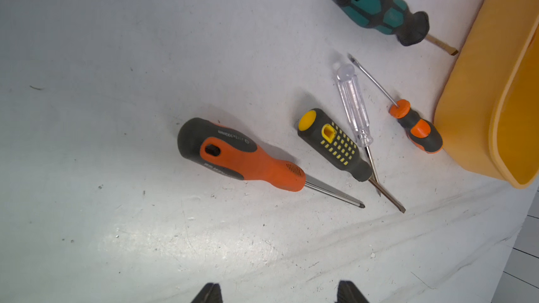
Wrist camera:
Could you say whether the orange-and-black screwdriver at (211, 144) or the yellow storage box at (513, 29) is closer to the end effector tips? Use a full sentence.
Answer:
Of the orange-and-black screwdriver at (211, 144) and the yellow storage box, the one closer to the gripper's fingertips is the orange-and-black screwdriver.
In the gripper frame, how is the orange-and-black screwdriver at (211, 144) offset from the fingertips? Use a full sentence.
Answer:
In the end effector's own frame, reaching the orange-and-black screwdriver at (211, 144) takes a move of 0.038 m left, 0.042 m up and 0.061 m forward.
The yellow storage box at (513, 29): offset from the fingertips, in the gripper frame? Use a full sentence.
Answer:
Measured from the fingertips in the gripper's own frame, the yellow storage box at (513, 29) lies 0.235 m right, 0.109 m up and 0.182 m forward.
